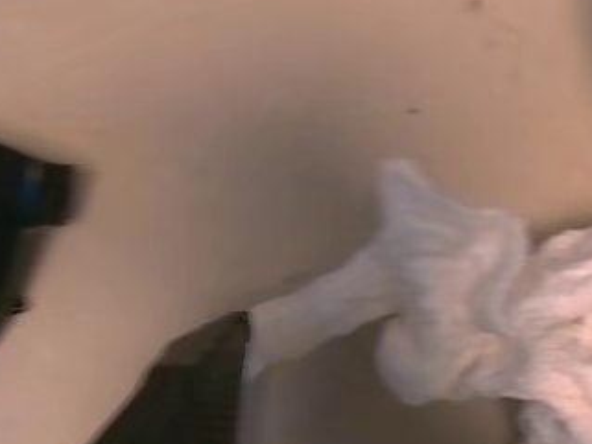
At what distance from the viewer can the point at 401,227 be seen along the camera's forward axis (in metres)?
0.129

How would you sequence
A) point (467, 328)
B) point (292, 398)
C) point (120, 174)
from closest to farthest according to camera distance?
point (467, 328) < point (292, 398) < point (120, 174)

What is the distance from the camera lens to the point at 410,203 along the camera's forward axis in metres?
0.130

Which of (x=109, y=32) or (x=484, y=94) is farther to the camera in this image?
(x=109, y=32)

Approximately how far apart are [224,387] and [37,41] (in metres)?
0.125

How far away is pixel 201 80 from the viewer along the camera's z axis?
0.588ft

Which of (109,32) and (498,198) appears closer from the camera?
(498,198)

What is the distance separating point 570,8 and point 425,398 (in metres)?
0.089

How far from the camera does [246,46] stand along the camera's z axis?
0.178 m

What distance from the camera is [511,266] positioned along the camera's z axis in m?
0.123

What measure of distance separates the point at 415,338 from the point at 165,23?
0.108 metres

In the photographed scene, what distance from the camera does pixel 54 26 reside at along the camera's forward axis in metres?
0.201

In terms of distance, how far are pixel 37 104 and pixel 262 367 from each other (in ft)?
0.307

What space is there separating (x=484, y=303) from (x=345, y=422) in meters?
0.038

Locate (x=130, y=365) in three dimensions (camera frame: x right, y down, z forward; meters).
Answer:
(-0.035, 0.031, 0.158)

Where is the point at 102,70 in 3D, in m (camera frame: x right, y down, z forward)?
(-0.047, -0.037, 0.190)

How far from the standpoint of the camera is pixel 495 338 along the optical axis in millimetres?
120

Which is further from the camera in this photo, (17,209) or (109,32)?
(109,32)

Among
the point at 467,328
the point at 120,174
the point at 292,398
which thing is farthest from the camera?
the point at 120,174

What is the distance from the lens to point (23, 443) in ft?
0.526

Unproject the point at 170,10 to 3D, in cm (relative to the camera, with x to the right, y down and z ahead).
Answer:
(-3.0, -5.2, 19.0)

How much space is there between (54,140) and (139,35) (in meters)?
0.033

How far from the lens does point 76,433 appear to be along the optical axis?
0.514ft
